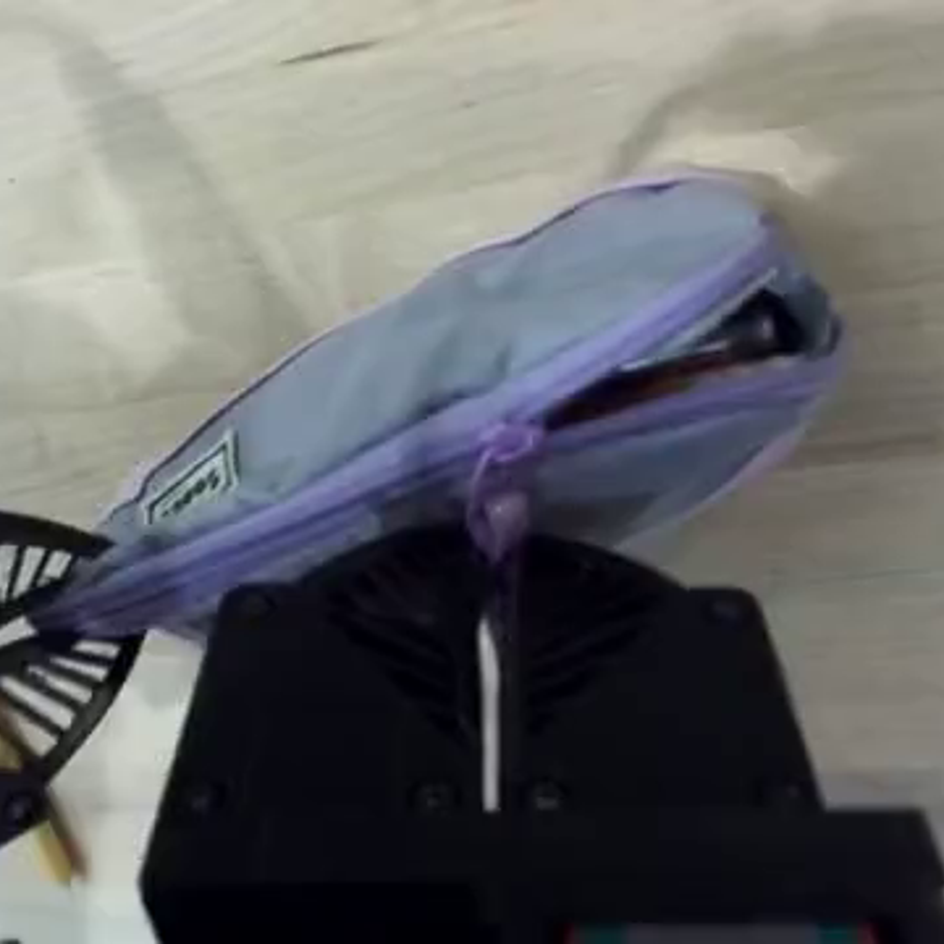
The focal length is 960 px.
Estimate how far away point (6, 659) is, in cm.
22.8
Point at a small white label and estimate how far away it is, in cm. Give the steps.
Location: (203, 481)
Opposite edges: (158, 521), (235, 455)
Size in pixels = sqrt((235 - 158)^2 + (521 - 455)^2) = 101 px
True size: about 2.6 cm
Depth = focal length * true size / size in pixels = 960 * 2.6 / 101 = 24.7 cm
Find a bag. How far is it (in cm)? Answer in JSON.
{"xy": [593, 371], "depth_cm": 19.7}
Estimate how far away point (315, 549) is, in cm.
21.5
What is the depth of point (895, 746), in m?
0.279
